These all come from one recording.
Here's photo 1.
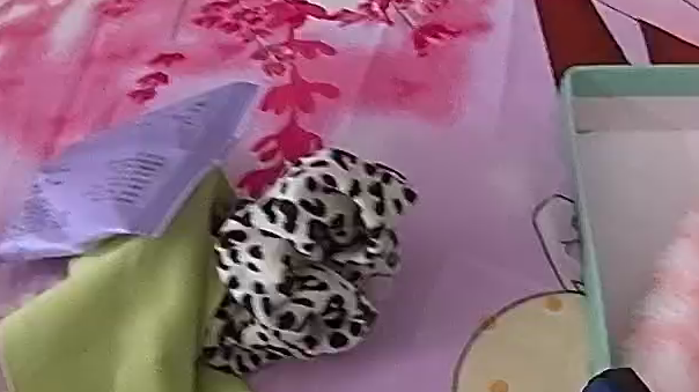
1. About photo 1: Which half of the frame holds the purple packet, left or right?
Left.
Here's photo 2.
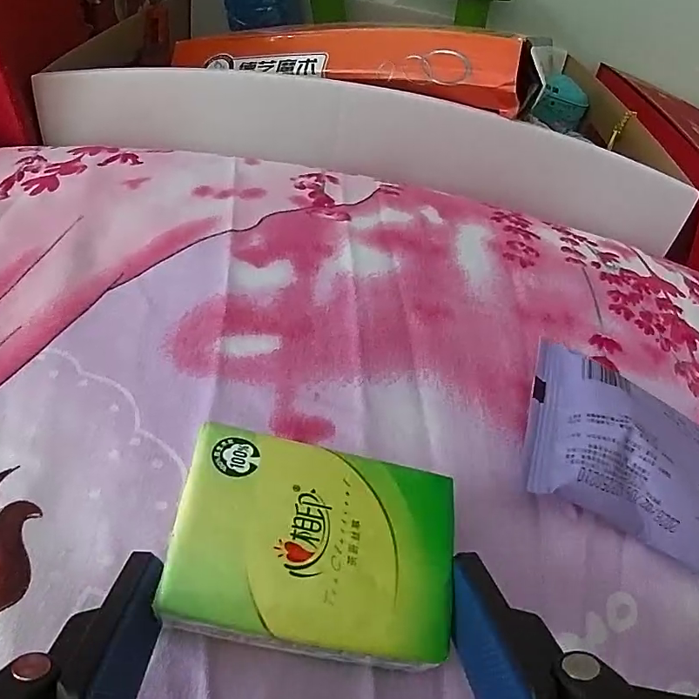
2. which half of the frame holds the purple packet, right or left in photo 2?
Right.
